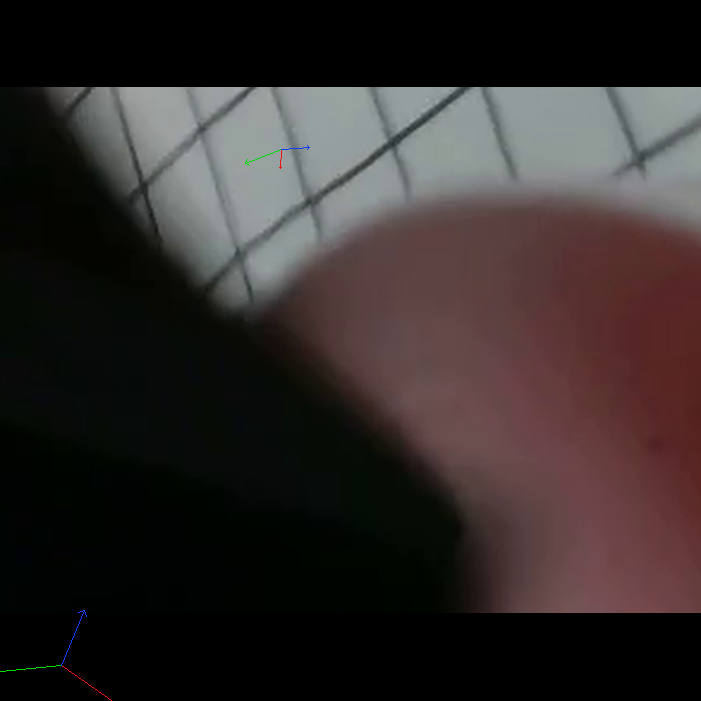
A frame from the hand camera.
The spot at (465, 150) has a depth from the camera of 0.467 meters.
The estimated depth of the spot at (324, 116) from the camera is 0.514 meters.
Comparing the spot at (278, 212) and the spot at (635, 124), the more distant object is the spot at (278, 212).
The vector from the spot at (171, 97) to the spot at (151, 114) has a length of 0.012 meters.
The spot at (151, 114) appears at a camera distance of 0.582 meters.
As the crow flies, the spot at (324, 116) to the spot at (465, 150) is 0.068 meters.
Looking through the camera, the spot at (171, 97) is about 0.575 meters away.
